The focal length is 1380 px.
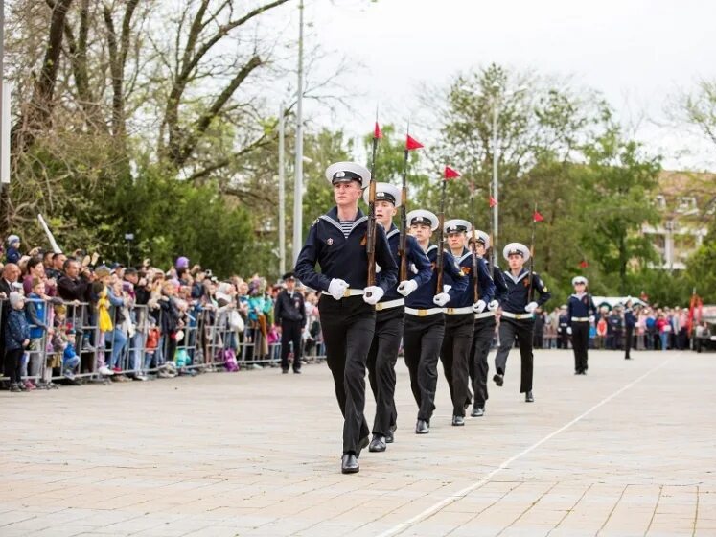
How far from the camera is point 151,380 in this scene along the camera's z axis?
22.8 metres

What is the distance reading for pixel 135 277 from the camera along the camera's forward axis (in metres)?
22.7

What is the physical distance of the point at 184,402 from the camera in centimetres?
1737

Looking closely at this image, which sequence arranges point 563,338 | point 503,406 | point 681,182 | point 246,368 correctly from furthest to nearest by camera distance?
point 681,182
point 563,338
point 246,368
point 503,406

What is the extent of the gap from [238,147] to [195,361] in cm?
1978

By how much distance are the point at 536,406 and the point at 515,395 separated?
2377 millimetres

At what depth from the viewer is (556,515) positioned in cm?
784

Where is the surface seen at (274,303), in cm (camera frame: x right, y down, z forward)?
(-179, 75, 2956)

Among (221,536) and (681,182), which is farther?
(681,182)

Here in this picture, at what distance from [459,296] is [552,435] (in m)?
2.12

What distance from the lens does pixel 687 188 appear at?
234 feet

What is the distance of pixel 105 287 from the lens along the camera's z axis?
69.0 ft

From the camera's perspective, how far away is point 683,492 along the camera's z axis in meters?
8.82

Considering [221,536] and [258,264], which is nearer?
[221,536]

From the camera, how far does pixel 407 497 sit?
856cm

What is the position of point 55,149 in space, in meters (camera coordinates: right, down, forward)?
(-5.80, -2.29, 26.45)

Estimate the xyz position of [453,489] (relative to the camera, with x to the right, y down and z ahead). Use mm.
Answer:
(621, 1432, 8924)

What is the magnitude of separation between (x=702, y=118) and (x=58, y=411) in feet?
179

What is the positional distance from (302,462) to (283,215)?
2963 centimetres

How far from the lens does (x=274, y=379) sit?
24.3 m

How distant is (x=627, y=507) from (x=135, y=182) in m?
24.0

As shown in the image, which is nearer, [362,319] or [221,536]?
[221,536]

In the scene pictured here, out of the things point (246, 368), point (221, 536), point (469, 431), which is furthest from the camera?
point (246, 368)
